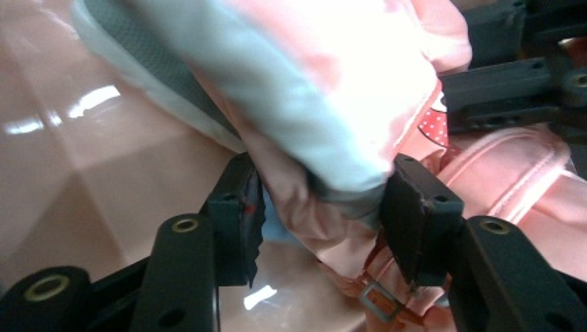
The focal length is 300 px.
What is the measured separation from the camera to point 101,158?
0.423 ft

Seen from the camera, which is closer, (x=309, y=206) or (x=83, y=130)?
(x=309, y=206)

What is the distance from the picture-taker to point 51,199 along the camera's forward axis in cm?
12.0

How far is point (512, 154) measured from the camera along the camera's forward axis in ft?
0.403

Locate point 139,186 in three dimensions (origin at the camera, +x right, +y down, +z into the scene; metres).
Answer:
(-0.069, 0.009, 0.133)

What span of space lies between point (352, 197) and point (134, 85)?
107 mm

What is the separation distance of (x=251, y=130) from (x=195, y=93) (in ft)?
0.171

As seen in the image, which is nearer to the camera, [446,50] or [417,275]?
[417,275]

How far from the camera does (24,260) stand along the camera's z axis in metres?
0.115

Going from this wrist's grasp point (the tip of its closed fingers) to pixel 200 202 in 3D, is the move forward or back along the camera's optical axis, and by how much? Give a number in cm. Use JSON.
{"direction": "forward", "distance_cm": 2.9}

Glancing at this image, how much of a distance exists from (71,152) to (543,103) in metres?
0.197

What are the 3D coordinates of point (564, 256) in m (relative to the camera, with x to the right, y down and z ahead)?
(0.081, 0.027, 0.090)

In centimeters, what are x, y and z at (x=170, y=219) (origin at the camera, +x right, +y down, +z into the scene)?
(-3.0, 1.3, 7.3)

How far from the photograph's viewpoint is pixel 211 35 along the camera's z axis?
0.218 ft

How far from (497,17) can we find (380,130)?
0.097 meters

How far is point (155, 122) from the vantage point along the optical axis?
13.9cm

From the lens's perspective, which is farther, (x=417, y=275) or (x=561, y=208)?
(x=561, y=208)

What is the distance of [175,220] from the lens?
2.85 inches

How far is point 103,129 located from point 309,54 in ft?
0.348

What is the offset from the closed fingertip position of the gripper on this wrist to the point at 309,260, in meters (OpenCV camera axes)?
(-0.001, 0.043, 0.047)

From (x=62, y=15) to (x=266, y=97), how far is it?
12.1 cm

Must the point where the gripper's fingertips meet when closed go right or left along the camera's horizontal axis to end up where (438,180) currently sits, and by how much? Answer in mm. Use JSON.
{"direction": "right", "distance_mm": 31}

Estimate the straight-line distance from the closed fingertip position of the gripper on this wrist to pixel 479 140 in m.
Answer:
0.065

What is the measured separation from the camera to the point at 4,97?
11.8cm

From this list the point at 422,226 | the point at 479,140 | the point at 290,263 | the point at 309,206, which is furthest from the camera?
the point at 290,263

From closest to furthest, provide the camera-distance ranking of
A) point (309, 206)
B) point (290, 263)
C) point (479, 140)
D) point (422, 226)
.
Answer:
point (422, 226)
point (309, 206)
point (479, 140)
point (290, 263)

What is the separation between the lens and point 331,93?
0.075 meters
